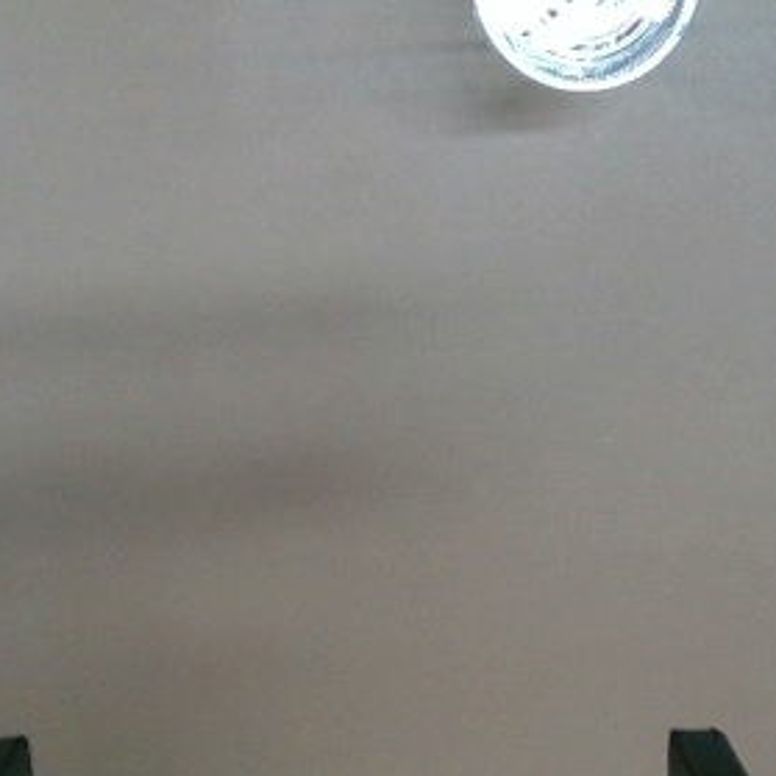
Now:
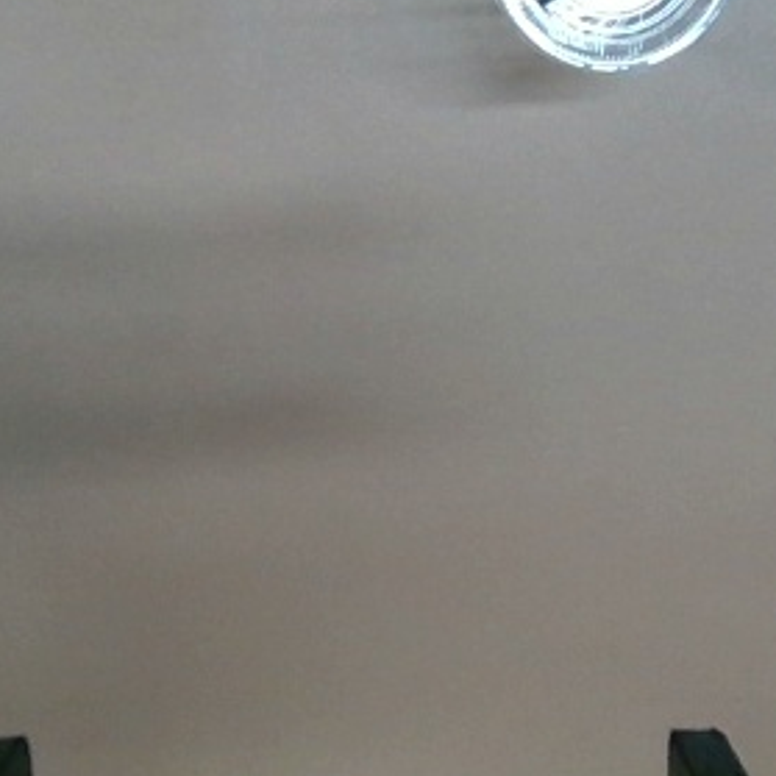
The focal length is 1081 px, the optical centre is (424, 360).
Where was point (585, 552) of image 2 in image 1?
[574, 559]
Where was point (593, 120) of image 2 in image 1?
[574, 147]
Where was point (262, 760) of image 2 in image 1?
[264, 769]
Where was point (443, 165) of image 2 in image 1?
[434, 189]
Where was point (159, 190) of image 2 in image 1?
[169, 215]
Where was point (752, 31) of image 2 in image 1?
[719, 63]
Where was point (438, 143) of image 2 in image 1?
[429, 169]
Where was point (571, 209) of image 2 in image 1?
[555, 230]
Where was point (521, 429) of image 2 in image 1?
[511, 440]
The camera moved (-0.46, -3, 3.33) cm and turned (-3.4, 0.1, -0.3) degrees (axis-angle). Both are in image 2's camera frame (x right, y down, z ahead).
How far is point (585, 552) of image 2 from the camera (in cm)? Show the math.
Match in image 1: (574, 559)
Lens distortion: small
Without the rotation = (574, 559) rotated by (3.4, -0.1, 0.3) degrees = (570, 494)
Disparity in y = 494 - 552 = -58 px
Pixels from centre = 494 - 360 = 134 px
Depth = (focal length · move down - pixels from centre · move ahead) / disparity = (1081 · (-3) - 134 · 3.33) / (-58) = (-3243 - 446.22) / (-58) = -3689.22 / (-58) = 63.6 cm
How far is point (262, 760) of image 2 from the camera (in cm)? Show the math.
Match in image 1: (264, 769)
Lens distortion: small
Without the rotation = (264, 769) rotated by (3.4, -0.1, 0.3) degrees = (263, 696)
Disparity in y = 696 - 760 = -64 px
Pixels from centre = 696 - 360 = 336 px
Depth = (focal length · move down - pixels from centre · move ahead) / disparity = (1081 · (-3) - 336 · 3.33) / (-64) = (-3243 - 1118.88) / (-64) = -4361.88 / (-64) = 68.2 cm
